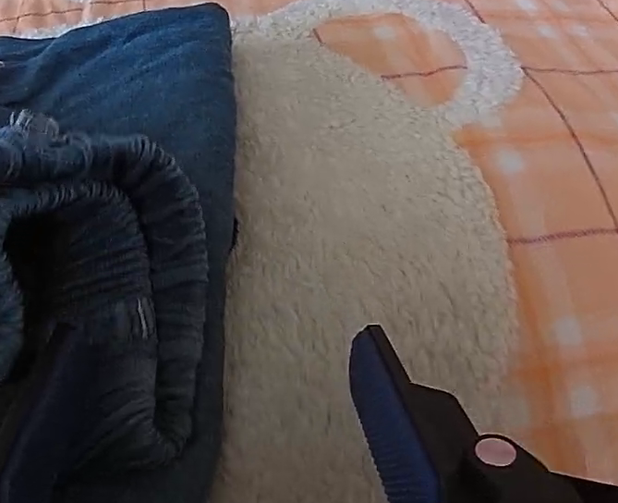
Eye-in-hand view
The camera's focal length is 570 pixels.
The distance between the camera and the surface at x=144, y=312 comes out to 12.0 cm.
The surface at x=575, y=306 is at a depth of 14.7 cm.
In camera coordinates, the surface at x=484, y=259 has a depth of 15.8 cm.
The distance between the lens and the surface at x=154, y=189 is 12.9 cm.
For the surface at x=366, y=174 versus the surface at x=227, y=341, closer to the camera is the surface at x=227, y=341.
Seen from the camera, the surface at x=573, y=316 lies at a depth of 14.5 cm.
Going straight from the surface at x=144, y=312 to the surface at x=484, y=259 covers 9.5 cm.
